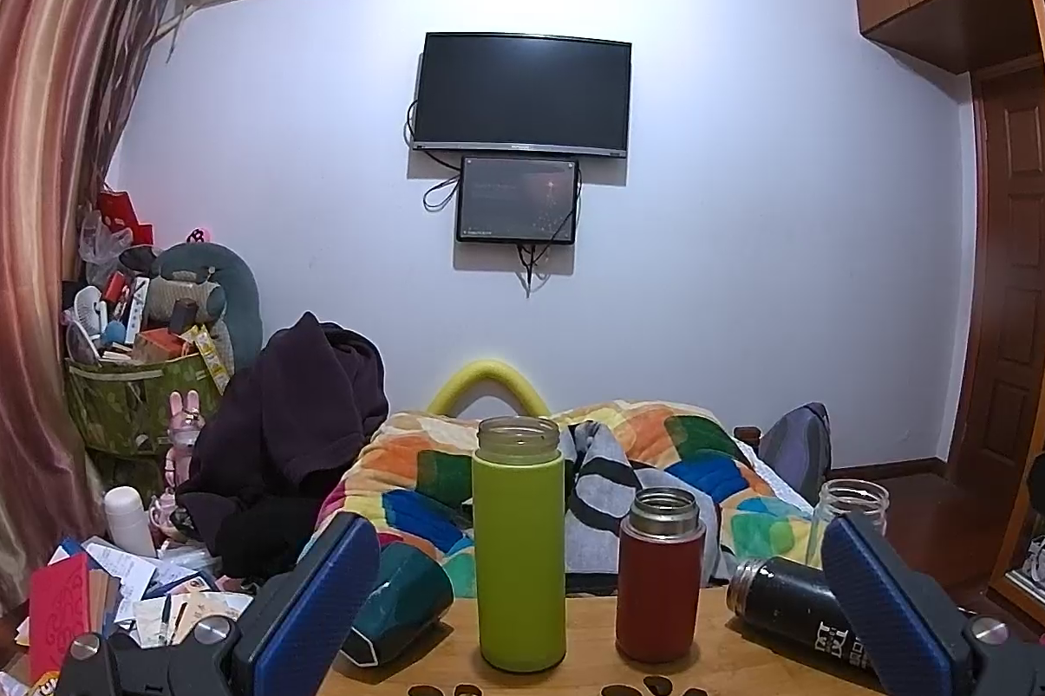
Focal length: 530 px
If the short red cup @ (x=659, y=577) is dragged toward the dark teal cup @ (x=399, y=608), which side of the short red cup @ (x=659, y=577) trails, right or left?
right
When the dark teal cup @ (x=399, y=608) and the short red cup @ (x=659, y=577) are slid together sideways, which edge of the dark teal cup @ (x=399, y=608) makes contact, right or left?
right
